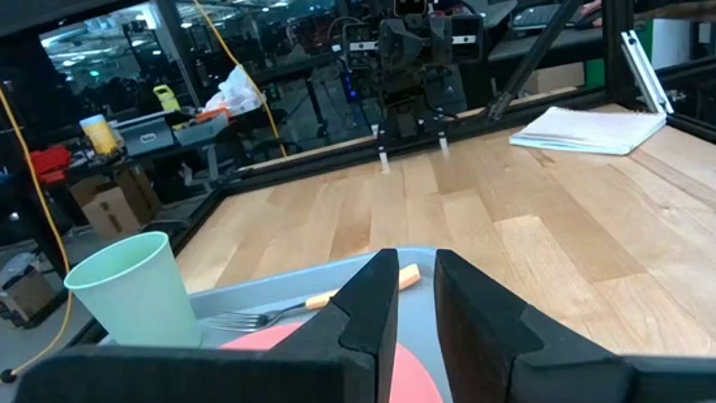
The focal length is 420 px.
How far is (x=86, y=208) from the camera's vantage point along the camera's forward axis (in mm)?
3378

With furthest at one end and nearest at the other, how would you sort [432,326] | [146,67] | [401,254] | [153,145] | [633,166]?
[146,67]
[153,145]
[633,166]
[401,254]
[432,326]

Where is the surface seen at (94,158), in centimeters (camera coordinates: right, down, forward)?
(-131.0, -21.5, 214.3)

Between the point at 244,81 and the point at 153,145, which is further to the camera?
the point at 244,81

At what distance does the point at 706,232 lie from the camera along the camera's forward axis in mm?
353

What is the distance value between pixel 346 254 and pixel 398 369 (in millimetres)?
214

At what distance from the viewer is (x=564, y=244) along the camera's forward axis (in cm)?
39.5

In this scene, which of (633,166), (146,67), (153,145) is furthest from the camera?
(146,67)

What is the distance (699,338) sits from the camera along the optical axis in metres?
0.27

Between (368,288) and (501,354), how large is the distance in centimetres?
2.7

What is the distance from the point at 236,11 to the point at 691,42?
3433 mm

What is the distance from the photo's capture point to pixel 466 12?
57.1cm

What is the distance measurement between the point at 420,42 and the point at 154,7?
3.31 meters

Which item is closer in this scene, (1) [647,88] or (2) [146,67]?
(1) [647,88]

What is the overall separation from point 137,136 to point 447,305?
7.515ft

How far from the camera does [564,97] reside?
2.515 ft

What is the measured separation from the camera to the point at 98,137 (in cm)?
213.7

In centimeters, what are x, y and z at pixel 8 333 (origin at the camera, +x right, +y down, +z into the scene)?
(-207.2, 78.1, 258.9)

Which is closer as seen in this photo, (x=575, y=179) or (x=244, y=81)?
(x=575, y=179)

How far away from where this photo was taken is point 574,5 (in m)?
0.65

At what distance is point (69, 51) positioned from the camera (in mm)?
3321

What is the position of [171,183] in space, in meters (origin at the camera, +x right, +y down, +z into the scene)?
(-1.502, -0.149, 3.464)

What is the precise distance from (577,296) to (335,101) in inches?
132.95
